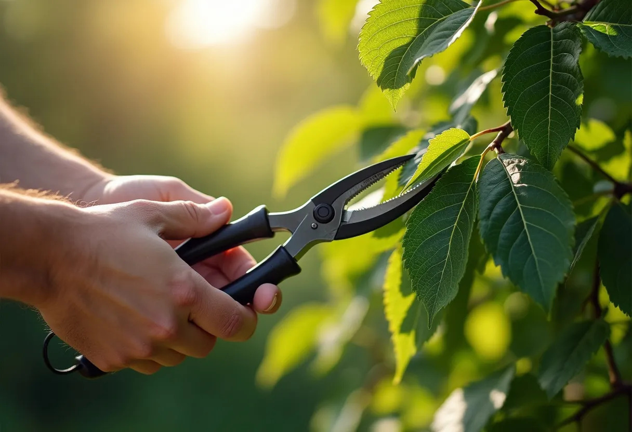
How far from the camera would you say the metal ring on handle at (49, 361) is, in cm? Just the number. 48.3
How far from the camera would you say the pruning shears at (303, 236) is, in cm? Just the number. 47.6
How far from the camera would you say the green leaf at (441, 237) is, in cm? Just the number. 38.0
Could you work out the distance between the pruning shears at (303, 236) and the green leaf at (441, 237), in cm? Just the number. 11.4
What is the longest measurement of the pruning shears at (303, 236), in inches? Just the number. 9.2
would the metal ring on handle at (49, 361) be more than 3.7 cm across nope
